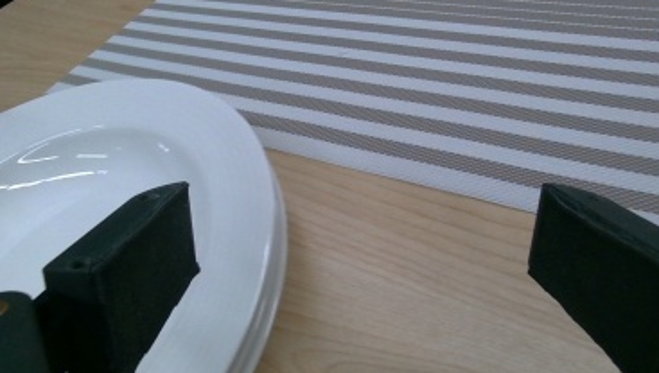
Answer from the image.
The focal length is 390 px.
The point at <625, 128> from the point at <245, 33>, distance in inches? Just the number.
10.8
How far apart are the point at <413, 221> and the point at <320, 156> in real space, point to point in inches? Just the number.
2.7
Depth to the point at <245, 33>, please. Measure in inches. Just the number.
12.6
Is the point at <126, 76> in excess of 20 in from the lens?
No
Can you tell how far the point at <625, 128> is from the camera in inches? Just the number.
8.0
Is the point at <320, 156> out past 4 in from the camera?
Yes
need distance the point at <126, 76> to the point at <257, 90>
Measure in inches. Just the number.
4.8
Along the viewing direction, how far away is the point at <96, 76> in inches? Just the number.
12.6
